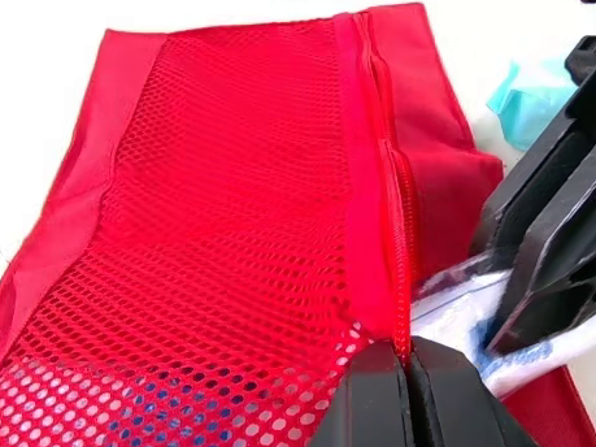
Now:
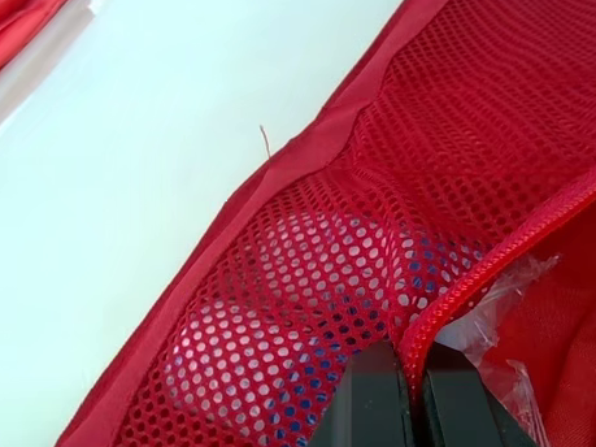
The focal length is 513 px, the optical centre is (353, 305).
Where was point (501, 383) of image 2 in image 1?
out of view
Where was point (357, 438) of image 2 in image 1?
on the gripper
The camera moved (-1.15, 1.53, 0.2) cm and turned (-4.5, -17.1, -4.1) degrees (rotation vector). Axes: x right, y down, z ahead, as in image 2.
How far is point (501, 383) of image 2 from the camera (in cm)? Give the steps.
In image 1: out of view, so can't triangulate
Depth by eye ≈ 11.0 cm
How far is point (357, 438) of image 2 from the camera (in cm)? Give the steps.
In image 1: it moves with the camera, so can't triangulate
Depth by eye ≈ 6.5 cm
